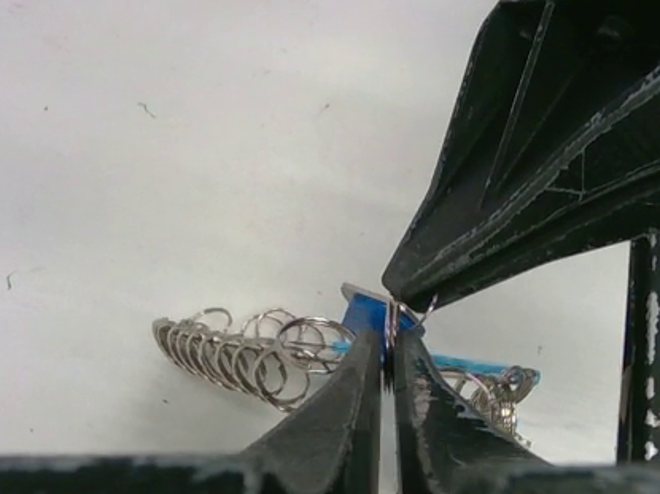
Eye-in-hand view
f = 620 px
Point [188, 321] to point [307, 302], how far (centimetres)? Roughly is fine. Just the number.
6

Point [403, 315] to point [447, 13], how far (centimetres)? Roughly is fine. Just the number.
39

Point [23, 340] to point [578, 226], how far (centimetres)? Roughly is fine. Just the number.
27

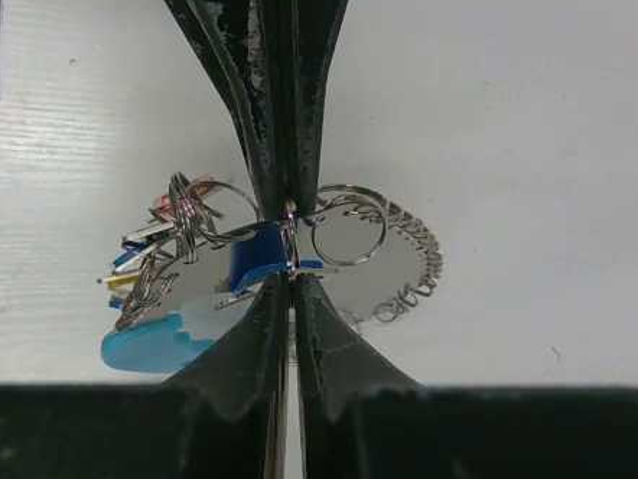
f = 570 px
Point [207, 172] to point [254, 365], how far (centimetres)? Roughly is fine. Just the number.
21

Point [15, 15] to point [269, 322], how far (centimetres)? Roughly is fine. Just the number.
24

Point [389, 156] to point [521, 116], how far (centimetres)? Roughly is fine. Just the number.
9

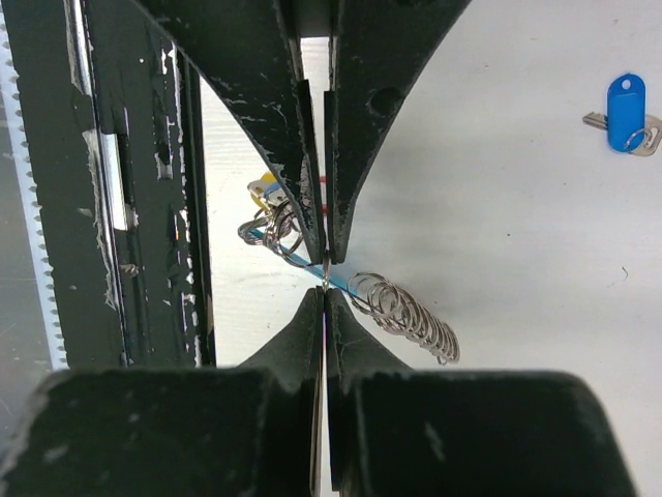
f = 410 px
Point [551, 201] to point [500, 23], how far (centimetres)? Roughly is fine. Just the number.
12

Point [382, 199] to point [86, 242], how far (centimetres)? Roughly is fine. Just the number.
22

Point [396, 411] to point [69, 235], how far (centimetres)? Roughly is fine. Just the number.
34

